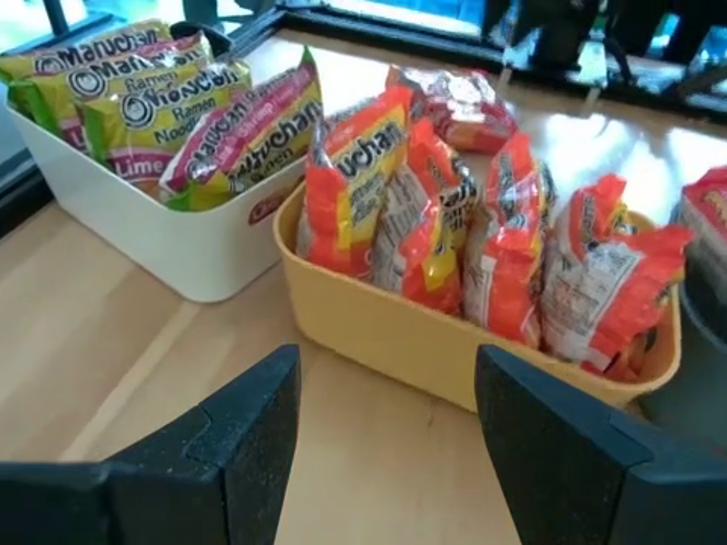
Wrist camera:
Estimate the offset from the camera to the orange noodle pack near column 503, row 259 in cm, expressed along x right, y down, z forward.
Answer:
(6.9, -0.8, 20.8)
